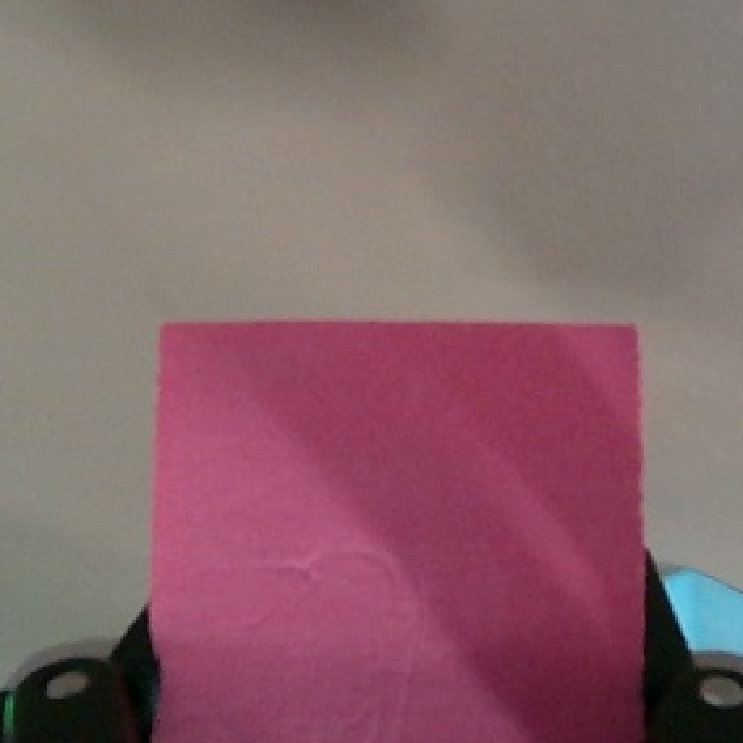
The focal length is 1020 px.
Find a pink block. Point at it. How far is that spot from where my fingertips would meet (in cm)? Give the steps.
Where the fingertips would meet: at (420, 622), depth ~ 16.4 cm
Pink block: at (398, 548), depth ~ 11.8 cm
Ahead = object depth - fingertip depth = 11.8 - 16.4 = -4.6 cm
Right of the fingertips ~ 0.0 cm
Down from the fingertips ~ -2.6 cm
Straight-line distance = sqrt(ahead**2 + right**2 + down**2) = sqrt((-4.6)**2 + 0.0**2 + (-2.6)**2) = 5.3 cm
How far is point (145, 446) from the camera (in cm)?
38.8
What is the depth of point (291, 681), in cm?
11.5
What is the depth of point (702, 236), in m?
0.274
